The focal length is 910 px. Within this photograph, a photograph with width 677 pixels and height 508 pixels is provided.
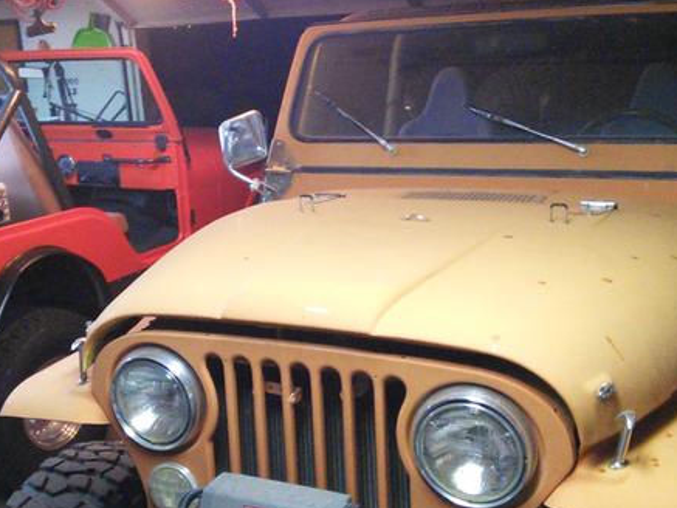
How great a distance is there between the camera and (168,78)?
8.37 metres

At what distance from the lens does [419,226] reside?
246cm

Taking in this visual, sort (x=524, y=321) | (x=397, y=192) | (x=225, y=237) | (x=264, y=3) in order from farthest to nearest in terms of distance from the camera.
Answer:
(x=264, y=3), (x=397, y=192), (x=225, y=237), (x=524, y=321)

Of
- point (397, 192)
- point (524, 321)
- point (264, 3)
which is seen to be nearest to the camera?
point (524, 321)

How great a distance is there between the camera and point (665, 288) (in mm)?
2160

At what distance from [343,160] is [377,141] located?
0.14 m

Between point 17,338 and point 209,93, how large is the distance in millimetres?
5072

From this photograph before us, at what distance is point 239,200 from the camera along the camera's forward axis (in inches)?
227

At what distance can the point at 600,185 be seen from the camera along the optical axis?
2.87 m

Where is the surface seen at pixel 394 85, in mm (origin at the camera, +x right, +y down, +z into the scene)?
(190, -578, 3170)

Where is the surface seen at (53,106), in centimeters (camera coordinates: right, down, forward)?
(-175, -91, 552)

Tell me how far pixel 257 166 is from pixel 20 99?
89.4 inches

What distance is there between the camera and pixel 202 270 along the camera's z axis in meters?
2.21

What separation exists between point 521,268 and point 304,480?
680mm

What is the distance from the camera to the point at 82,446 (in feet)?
7.95

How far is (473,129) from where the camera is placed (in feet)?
10.0

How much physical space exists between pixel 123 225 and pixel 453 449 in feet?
10.9

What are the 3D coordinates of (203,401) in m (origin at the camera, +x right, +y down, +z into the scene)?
(-0.30, 0.33, 2.00)

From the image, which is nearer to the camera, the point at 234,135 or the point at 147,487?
the point at 147,487

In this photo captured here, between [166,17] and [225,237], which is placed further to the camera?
[166,17]

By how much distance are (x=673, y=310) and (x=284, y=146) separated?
1589 millimetres

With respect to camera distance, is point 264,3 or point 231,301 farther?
point 264,3

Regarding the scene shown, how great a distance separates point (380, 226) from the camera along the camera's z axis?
2.48 meters
